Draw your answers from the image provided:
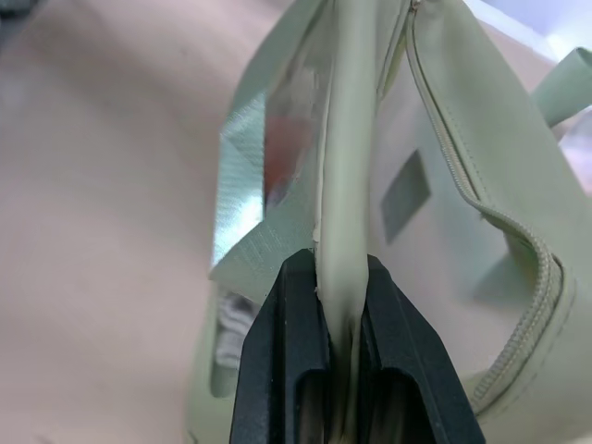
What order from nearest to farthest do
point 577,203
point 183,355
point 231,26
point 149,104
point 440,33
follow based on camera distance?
1. point 577,203
2. point 440,33
3. point 183,355
4. point 149,104
5. point 231,26

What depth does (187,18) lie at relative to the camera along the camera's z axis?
12.85 inches

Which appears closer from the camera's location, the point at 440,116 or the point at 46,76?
the point at 440,116

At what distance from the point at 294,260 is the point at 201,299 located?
0.14m

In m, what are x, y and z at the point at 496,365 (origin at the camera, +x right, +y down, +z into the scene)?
(0.042, 0.029, 0.074)

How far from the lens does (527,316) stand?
0.07 metres

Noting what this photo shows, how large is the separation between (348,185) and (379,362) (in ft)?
0.12

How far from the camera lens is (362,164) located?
0.08m

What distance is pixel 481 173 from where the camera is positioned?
10.6 cm

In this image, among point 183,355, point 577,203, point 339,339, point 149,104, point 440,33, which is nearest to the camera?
point 339,339

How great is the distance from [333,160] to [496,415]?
0.06 metres

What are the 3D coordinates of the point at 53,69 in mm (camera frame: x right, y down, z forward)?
(-164, -105, 244)

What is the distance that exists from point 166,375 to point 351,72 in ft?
0.54

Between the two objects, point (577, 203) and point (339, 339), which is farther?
point (577, 203)

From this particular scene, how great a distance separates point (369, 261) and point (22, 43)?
294 mm

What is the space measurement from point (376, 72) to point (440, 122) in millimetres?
38

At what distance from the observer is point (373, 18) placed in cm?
10.3

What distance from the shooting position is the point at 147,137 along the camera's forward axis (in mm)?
246

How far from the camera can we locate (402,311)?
66 mm

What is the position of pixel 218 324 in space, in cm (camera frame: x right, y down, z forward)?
(-4.1, 5.6, 20.0)

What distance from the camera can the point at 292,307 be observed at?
0.07 metres

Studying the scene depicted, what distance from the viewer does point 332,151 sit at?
8.2 cm

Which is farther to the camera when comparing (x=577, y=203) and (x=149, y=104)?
(x=149, y=104)
